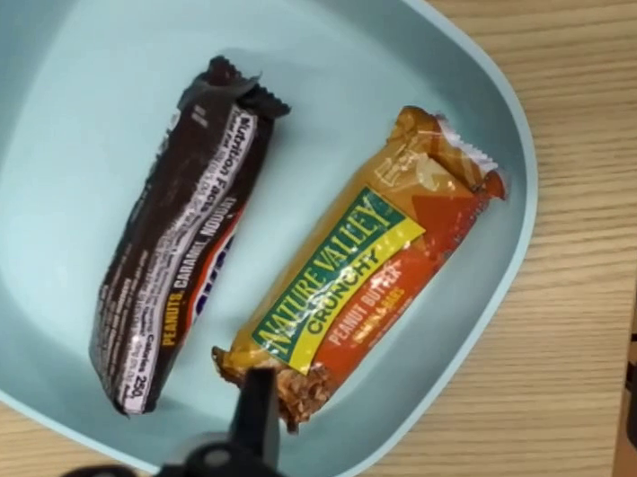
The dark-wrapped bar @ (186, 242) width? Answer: 1.3 inches
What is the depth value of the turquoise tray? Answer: 9.3 inches
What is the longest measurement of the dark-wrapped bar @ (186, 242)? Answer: 4.7 inches
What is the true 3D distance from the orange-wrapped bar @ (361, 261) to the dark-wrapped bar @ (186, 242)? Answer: 2.3 inches
